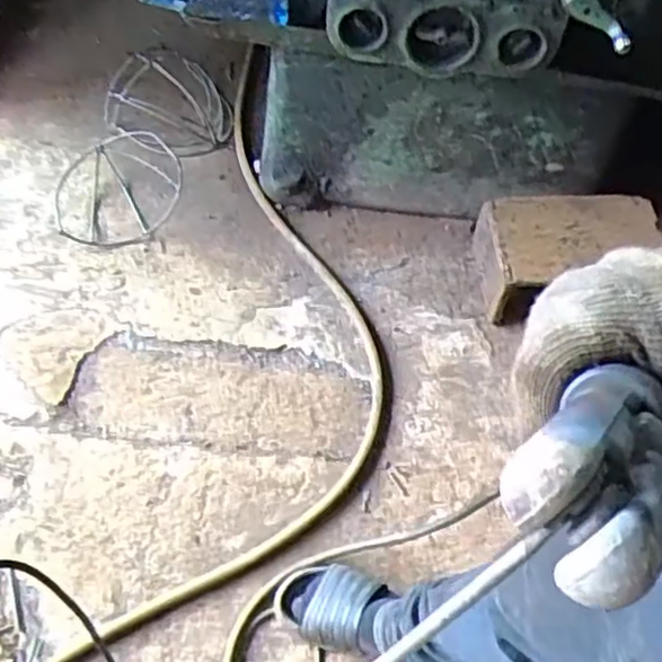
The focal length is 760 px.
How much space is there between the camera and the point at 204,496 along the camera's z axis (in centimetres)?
116.9

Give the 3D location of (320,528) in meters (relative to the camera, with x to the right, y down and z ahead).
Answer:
(-0.015, 0.295, 1.141)

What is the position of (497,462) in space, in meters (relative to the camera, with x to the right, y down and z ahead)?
(0.269, 0.213, 1.228)

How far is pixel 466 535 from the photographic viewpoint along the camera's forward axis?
115.1 cm

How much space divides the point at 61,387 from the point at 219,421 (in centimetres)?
26.6

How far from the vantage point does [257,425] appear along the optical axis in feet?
4.084

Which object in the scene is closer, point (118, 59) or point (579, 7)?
point (579, 7)

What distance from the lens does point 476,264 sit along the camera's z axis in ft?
4.837

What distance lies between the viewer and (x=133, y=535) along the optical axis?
3.713 feet

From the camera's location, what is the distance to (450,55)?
1.139 meters

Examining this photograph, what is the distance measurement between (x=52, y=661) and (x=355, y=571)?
1.388 ft

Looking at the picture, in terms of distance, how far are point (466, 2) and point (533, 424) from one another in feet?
3.055

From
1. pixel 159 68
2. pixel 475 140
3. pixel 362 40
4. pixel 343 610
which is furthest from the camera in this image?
pixel 159 68

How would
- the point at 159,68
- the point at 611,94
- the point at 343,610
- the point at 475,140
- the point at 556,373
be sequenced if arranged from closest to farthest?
the point at 556,373 < the point at 343,610 < the point at 611,94 < the point at 475,140 < the point at 159,68

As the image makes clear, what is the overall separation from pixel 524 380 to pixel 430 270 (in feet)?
3.834

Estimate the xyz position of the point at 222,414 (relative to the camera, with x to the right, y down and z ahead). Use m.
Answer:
(-0.177, 0.137, 1.248)

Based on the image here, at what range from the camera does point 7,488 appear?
1.152 m

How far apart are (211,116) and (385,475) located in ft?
2.772

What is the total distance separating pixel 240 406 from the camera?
4.127 feet

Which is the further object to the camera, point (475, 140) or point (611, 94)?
point (475, 140)

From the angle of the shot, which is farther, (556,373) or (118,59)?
(118,59)

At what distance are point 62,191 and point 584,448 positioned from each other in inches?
57.05

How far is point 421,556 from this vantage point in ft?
3.722
